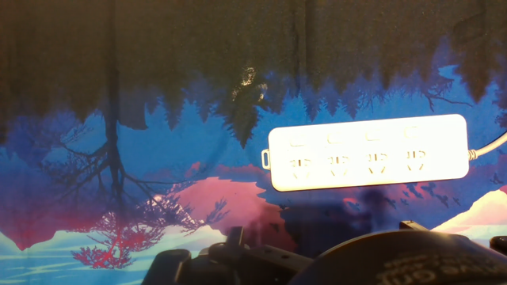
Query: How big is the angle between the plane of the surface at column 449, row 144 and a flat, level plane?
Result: 3 deg.
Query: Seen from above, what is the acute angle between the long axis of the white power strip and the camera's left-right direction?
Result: 4 deg.
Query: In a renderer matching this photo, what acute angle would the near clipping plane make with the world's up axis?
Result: 88 deg.
